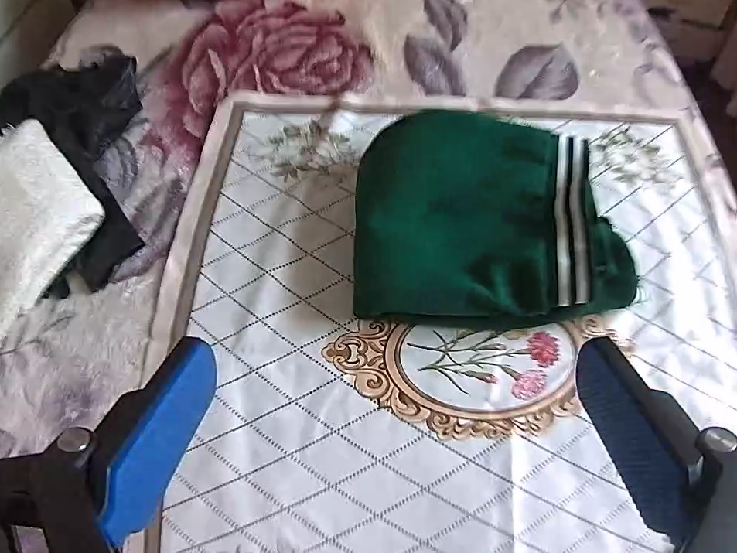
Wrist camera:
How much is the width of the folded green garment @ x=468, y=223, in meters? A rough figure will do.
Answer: Roughly 0.33 m.
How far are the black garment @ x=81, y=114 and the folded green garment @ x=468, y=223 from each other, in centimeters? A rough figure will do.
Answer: Straight line: 64 cm.
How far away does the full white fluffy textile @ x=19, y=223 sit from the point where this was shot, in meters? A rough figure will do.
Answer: The depth is 0.53 m.
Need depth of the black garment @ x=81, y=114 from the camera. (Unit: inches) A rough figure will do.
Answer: Roughly 26 in from the viewpoint.
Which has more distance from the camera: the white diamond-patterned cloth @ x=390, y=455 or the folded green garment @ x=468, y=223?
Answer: The folded green garment is further.
